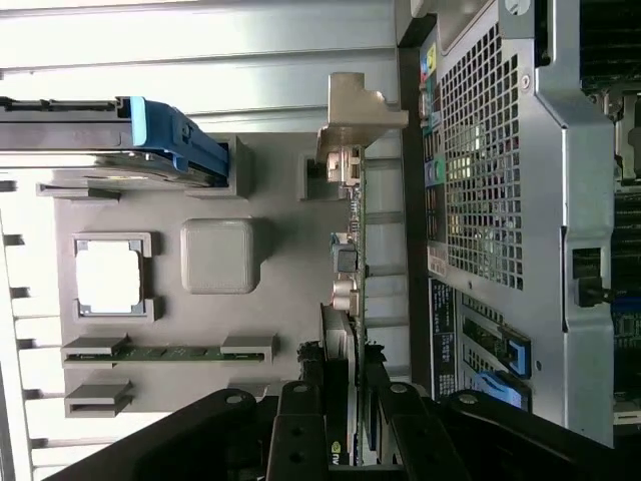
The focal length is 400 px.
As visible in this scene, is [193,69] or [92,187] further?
[193,69]

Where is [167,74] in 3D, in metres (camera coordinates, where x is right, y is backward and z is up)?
(-0.110, -0.285, 0.124)

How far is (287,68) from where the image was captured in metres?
0.28

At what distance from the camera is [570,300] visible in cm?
13.0

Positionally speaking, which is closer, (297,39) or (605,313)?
(605,313)

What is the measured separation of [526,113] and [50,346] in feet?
1.14

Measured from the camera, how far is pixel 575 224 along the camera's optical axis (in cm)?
12.7

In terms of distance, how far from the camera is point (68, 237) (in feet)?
0.94

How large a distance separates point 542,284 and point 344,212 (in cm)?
16.4

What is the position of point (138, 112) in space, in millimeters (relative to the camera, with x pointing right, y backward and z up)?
(-58, -126, 43)

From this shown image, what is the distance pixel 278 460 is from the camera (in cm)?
7.5

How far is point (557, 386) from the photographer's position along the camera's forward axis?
137 mm

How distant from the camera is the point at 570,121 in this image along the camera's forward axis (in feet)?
0.41

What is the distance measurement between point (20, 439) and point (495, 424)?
1.195 ft

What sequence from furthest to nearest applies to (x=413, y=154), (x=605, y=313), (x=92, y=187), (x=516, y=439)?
(x=413, y=154)
(x=92, y=187)
(x=605, y=313)
(x=516, y=439)

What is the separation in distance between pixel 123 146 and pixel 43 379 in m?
0.26

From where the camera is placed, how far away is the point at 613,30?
0.867ft

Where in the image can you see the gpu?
(351, 230)
